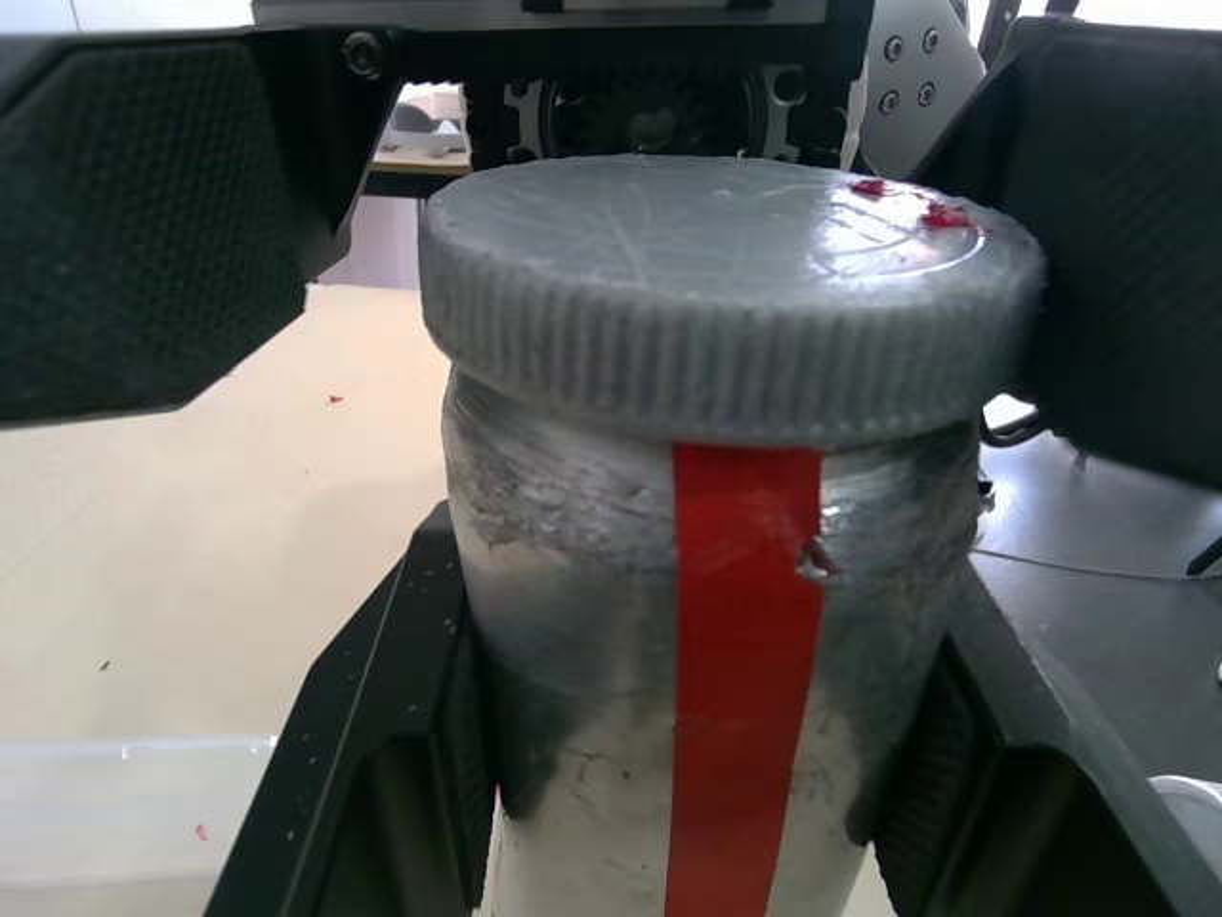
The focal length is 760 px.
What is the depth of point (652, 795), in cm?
6.3
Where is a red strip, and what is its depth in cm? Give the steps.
Pixel: (745, 501)
Opposite edges: (679, 681), (809, 683)
Size in pixels = sqrt((809 - 679)^2 + (683 - 681)^2) = 130 px
True size ≈ 1.0 cm
Depth = focal length * true size / size in pixels = 760 * 1.0 / 130 = 5.8 cm
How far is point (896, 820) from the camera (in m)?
0.07
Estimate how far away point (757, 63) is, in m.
0.10
